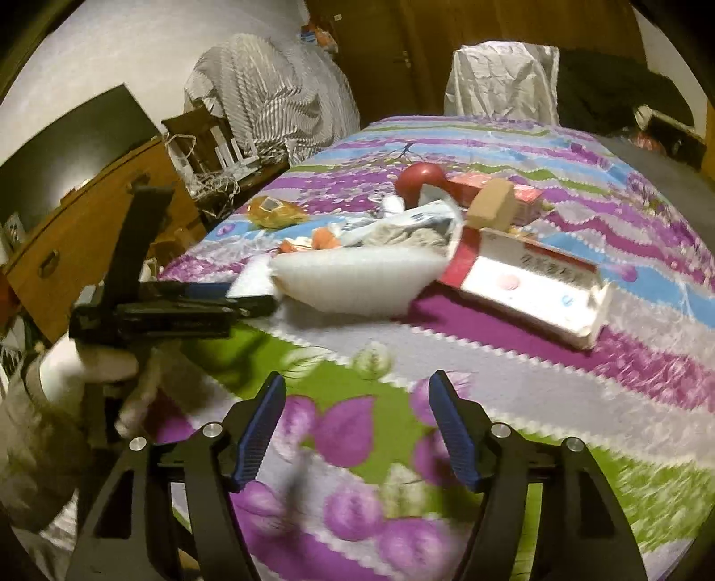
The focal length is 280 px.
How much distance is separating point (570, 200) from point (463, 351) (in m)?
0.344

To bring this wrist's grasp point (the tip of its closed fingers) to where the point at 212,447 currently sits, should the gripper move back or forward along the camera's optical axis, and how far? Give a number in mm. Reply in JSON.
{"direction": "back", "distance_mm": 63}

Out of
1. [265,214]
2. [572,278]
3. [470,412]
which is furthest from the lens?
[265,214]

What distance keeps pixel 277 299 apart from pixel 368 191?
269mm

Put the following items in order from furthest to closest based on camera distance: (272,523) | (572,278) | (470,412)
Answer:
1. (572,278)
2. (272,523)
3. (470,412)

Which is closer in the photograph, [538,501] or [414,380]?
[538,501]

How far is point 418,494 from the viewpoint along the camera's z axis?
119 mm

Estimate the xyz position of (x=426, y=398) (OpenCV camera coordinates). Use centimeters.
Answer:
(4.3, 5.8, 16.2)

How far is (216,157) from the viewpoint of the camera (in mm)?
1230

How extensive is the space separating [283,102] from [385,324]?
4.925 ft

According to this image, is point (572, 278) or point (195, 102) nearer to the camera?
point (572, 278)

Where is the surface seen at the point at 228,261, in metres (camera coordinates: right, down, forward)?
(-0.179, -0.062, 0.349)

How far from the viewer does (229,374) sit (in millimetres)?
204

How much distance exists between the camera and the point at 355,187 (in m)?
0.450

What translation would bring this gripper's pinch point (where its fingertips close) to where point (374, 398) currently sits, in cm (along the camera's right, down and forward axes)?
(1.0, 2.3, 4.0)

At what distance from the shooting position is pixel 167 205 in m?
0.140

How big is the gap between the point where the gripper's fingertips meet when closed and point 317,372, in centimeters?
6.8

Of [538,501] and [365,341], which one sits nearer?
[538,501]

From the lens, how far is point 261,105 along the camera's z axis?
1117mm

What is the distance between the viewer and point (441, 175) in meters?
0.297

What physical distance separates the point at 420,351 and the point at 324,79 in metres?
2.107

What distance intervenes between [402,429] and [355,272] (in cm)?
11.0

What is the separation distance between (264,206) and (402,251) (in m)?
0.279

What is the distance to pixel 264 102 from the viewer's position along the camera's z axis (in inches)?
43.70

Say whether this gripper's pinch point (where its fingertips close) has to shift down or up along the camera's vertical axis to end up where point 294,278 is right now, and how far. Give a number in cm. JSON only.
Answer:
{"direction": "up", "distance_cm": 5.7}

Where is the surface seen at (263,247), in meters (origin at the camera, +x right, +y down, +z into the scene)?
(-0.126, -0.078, 0.349)

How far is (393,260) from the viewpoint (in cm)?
19.3
